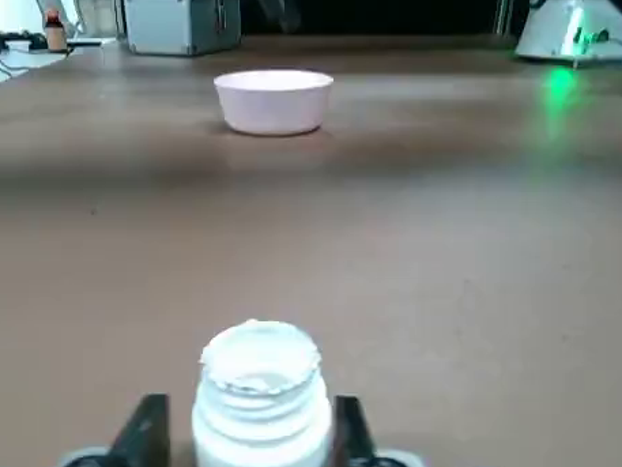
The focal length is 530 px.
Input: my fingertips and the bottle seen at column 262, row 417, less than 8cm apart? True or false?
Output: True.
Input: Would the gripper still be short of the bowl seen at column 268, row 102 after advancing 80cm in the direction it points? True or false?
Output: False.
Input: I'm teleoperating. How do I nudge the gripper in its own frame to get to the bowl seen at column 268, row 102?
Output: 1.0cm left, 14.1cm up and 35.6cm forward.
